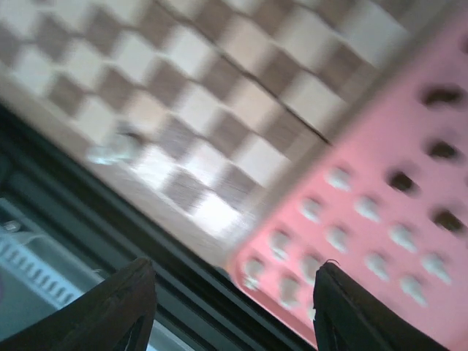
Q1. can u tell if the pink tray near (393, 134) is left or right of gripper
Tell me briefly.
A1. Right for the pink tray near (393, 134).

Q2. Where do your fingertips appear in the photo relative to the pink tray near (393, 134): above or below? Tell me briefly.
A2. The fingertips appear below the pink tray near (393, 134) in the photo.

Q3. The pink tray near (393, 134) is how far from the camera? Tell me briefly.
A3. 229 millimetres, roughly.

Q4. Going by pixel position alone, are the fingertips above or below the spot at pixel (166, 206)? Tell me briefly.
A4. In the photo, the fingertips are below the spot at pixel (166, 206).

